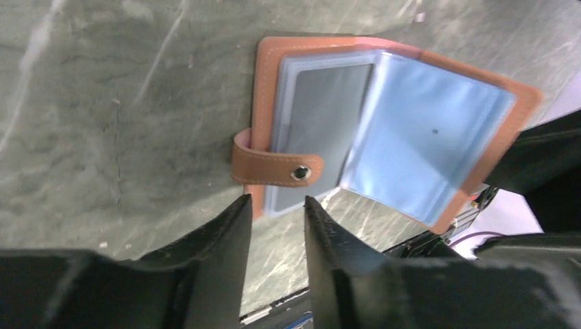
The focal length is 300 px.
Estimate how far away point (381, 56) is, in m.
0.16
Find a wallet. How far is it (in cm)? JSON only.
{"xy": [386, 123], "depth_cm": 17.7}
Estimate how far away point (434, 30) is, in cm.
19.2
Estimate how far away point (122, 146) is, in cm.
11.1
